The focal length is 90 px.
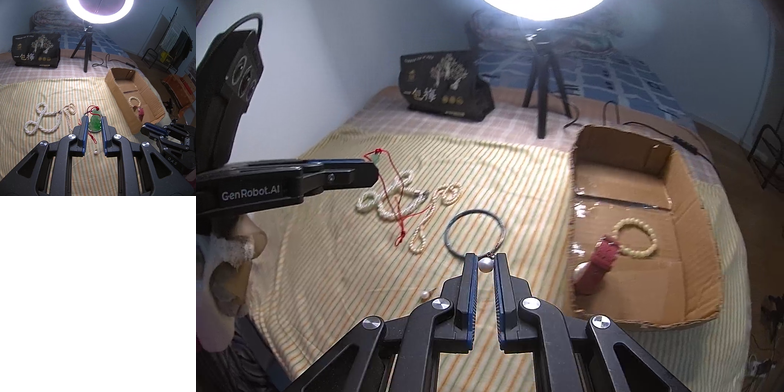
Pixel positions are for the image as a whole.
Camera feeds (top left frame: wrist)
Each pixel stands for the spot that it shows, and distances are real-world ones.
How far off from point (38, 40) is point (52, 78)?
17.5 centimetres

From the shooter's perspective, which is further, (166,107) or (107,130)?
(166,107)

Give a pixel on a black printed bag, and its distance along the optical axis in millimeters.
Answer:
(36, 50), 276 millimeters

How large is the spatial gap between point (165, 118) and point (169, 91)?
141.1 cm

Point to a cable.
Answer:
[106,60]

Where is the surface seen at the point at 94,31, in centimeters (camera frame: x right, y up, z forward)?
(-4.1, 91.6, 104.8)

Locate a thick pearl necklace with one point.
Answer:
(41, 119)

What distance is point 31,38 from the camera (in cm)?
23.8

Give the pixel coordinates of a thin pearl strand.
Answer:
(71, 112)

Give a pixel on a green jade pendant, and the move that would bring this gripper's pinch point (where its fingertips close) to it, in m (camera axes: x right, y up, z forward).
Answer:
[95, 121], offset (0.003, 0.000, -0.013)

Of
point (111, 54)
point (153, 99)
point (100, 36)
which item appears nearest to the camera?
point (153, 99)

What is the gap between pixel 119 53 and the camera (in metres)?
0.72

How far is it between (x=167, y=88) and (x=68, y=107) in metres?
1.82

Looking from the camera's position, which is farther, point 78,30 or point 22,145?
point 78,30

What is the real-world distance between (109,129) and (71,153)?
4.6 centimetres

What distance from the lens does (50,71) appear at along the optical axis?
333mm

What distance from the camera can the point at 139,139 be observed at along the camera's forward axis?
27.5cm

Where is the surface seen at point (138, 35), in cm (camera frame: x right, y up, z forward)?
(89.6, 133.6, 153.6)

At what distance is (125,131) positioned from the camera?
28.0cm

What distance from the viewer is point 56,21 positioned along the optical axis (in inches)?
26.41

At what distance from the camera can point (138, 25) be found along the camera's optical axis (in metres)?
1.32

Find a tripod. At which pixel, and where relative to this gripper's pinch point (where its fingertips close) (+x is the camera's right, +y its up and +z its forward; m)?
(87, 49), offset (-0.037, 0.235, 0.225)

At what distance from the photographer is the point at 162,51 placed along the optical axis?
175.7 cm
